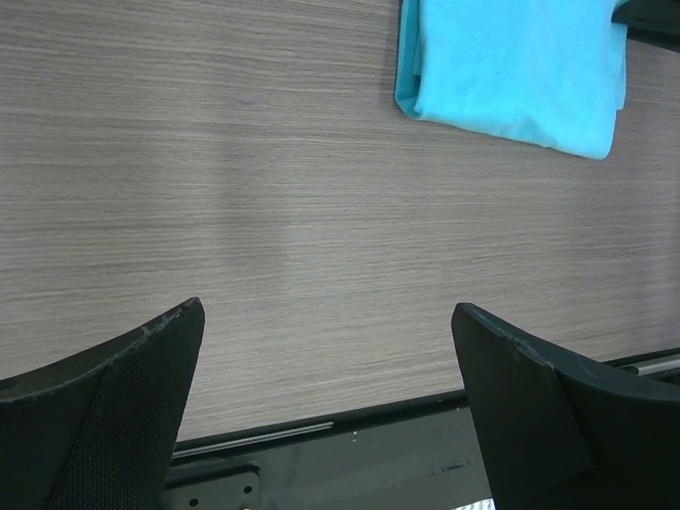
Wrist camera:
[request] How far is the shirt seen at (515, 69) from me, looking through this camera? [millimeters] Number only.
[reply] 345
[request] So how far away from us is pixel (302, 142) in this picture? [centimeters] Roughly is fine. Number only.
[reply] 31
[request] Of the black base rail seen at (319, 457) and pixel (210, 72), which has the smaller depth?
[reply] pixel (210, 72)
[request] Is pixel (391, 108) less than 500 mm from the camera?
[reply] Yep.
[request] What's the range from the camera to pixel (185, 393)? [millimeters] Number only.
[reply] 129
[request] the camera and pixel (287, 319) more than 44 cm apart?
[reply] Nope.
